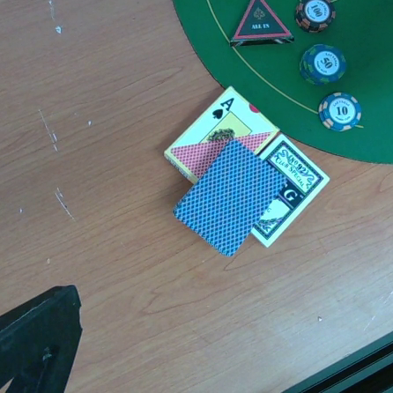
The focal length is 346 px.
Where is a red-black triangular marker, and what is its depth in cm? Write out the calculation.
Pixel: (262, 20)
Edge pixels: (242, 18), (289, 41)
Apparent size = √((289 - 242)² + (41 - 18)²) = 52 px
Actual size ≈ 5.5 cm
Distance from the camera = focal length · actual size / apparent size = 346 · 5.5 / 52 = 36.6 cm
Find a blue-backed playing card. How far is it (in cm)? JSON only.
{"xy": [229, 195], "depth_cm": 29.9}
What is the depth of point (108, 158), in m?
0.334
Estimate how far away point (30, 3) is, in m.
0.355
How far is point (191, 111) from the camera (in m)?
0.348
